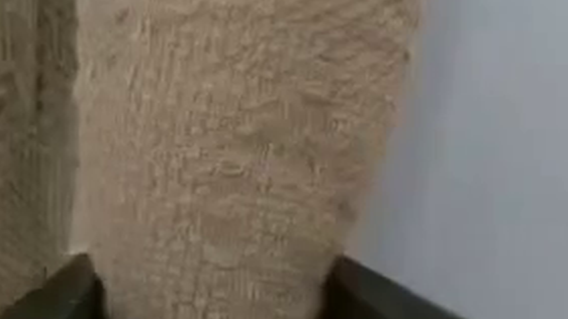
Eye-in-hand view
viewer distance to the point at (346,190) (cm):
9.7
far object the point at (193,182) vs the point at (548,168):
point at (548,168)
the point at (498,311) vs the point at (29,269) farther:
point at (498,311)
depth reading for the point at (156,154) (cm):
8.9
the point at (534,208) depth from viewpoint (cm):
14.5
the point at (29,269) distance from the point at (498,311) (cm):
9.6
